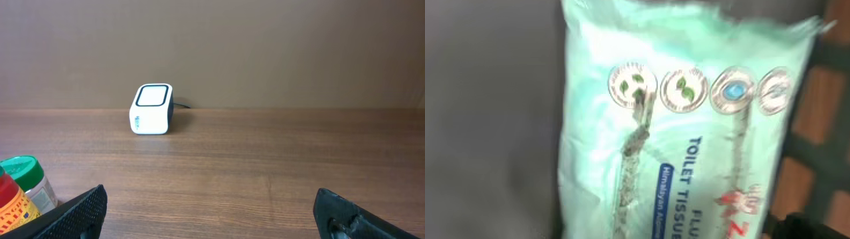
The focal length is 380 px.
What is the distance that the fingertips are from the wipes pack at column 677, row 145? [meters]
0.042
